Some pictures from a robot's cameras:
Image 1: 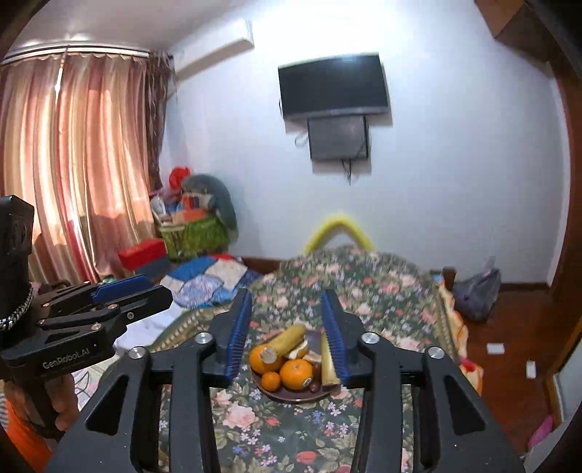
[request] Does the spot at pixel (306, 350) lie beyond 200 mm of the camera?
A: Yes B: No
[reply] A
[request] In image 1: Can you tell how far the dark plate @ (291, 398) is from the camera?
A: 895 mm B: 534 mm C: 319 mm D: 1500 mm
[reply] C
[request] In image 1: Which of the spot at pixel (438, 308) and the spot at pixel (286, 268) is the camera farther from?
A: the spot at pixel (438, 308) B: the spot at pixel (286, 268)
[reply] B
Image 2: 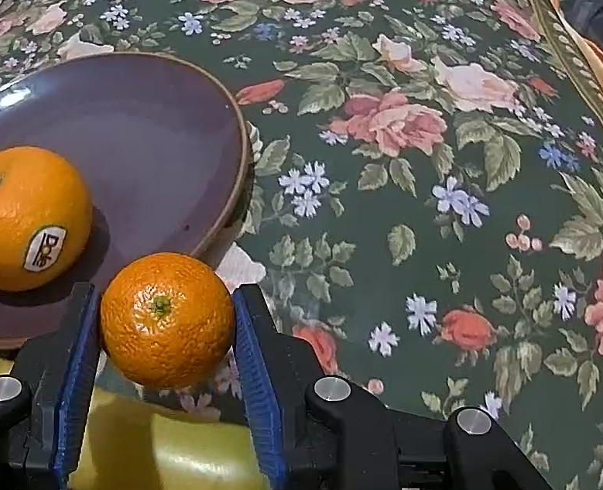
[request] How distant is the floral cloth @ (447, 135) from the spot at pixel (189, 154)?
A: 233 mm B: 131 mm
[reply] B
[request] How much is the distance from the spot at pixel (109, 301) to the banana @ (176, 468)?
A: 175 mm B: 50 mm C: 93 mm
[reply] B
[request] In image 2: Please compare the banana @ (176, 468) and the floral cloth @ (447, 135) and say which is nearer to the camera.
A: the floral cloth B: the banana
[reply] B
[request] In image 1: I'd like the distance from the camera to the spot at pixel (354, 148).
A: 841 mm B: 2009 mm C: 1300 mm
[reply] C
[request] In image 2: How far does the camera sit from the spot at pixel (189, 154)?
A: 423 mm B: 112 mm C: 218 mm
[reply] C
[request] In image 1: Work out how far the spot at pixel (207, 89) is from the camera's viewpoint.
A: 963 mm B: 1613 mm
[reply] B
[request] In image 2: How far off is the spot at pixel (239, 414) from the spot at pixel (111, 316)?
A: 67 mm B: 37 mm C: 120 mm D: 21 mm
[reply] A
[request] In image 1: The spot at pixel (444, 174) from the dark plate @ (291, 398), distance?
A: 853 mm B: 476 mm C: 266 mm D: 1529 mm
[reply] D
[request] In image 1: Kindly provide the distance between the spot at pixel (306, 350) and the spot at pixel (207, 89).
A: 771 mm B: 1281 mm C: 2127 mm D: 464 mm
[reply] C
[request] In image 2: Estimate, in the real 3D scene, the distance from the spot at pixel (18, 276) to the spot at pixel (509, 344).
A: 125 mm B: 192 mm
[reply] B
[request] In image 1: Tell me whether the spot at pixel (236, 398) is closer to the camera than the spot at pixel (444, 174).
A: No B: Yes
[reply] B
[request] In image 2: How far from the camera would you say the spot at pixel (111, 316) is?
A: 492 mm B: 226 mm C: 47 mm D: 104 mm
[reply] D
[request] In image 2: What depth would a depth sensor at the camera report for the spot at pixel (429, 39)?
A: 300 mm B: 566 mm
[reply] A
